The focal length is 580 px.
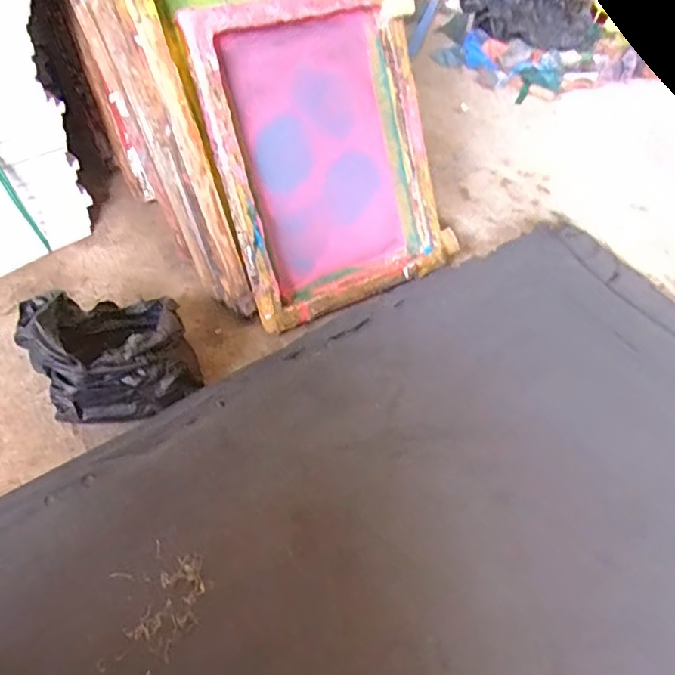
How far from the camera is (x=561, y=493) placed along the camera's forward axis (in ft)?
2.014

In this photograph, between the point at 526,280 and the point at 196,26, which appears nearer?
the point at 196,26

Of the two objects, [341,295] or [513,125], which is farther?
[513,125]

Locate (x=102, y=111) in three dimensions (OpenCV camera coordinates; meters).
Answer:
(-0.338, -0.325, 0.821)

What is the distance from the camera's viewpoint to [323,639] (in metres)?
0.519

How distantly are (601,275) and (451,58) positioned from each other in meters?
0.681

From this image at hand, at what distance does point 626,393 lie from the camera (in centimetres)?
68.4

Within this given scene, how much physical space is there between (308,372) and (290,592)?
224 millimetres

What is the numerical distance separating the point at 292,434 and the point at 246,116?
0.377 m

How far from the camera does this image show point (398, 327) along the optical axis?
27.26 inches

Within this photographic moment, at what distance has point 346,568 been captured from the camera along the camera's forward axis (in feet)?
1.817

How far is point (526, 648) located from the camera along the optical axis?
53.9 cm

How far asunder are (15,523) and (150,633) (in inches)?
6.37

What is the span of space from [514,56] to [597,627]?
1.030 metres

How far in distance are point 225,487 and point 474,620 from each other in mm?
262

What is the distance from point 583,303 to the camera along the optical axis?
29.79 inches

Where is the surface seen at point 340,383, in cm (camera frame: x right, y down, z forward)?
(0.3, 5.1, 64.9)

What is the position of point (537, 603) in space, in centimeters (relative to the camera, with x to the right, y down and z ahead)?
(18.7, 25.0, 56.2)

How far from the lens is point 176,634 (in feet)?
1.659

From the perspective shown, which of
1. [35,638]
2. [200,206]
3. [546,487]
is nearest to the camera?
[35,638]

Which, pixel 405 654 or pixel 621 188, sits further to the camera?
pixel 621 188

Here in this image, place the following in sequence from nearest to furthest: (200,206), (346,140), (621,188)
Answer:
(200,206)
(346,140)
(621,188)

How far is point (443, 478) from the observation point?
24.07 inches
